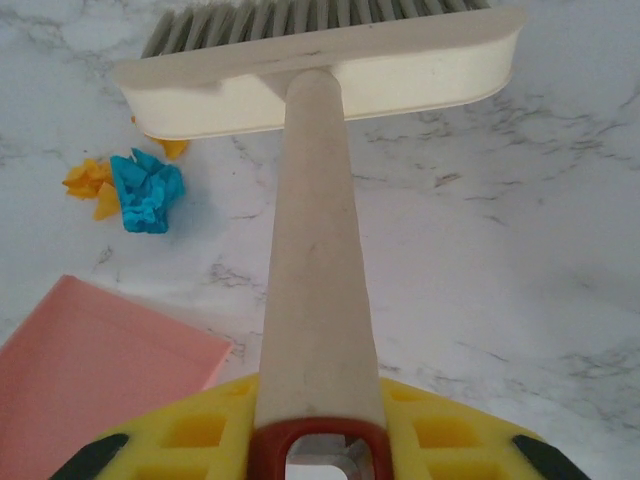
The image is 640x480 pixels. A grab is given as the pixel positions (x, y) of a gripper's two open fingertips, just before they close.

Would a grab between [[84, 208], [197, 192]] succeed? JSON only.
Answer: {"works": false, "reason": "slips"}

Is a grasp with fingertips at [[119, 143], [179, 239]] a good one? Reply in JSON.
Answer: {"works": true}

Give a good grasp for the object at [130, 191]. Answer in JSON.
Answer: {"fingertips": [[98, 163], [192, 213]]}

